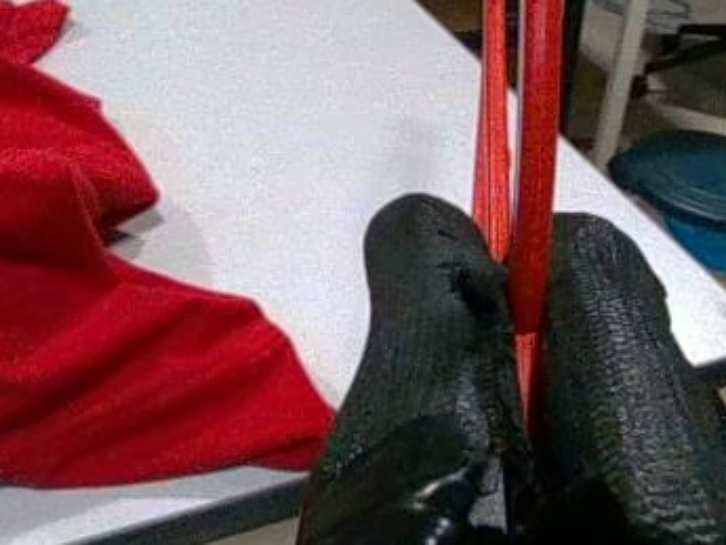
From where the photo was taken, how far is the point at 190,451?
10.05 inches

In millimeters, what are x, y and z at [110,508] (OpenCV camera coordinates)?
(-69, 64, 248)

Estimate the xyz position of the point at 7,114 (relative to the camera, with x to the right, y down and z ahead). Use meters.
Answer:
(-0.136, -0.061, 0.332)

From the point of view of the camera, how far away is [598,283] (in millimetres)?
76

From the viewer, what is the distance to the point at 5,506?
0.25m

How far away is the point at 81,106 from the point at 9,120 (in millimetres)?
39

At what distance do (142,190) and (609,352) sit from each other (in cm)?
30.8

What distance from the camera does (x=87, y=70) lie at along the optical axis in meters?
0.48

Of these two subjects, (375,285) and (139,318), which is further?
(139,318)

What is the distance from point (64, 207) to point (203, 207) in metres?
0.13

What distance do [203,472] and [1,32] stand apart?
33.8 centimetres

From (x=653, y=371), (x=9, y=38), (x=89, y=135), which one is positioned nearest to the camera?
(x=653, y=371)

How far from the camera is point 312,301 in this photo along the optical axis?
32.5 cm

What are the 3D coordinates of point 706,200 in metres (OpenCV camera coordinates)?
(0.453, -0.093, 1.090)

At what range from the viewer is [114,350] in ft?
0.82

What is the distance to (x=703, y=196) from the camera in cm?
109.3

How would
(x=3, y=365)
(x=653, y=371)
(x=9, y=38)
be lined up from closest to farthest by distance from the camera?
(x=653, y=371)
(x=3, y=365)
(x=9, y=38)

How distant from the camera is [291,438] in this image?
25.7 centimetres

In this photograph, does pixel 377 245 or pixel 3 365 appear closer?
pixel 377 245

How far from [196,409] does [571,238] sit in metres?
0.19

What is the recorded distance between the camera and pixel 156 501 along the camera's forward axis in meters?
0.25

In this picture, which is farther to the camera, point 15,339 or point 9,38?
point 9,38

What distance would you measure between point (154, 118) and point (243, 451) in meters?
0.24
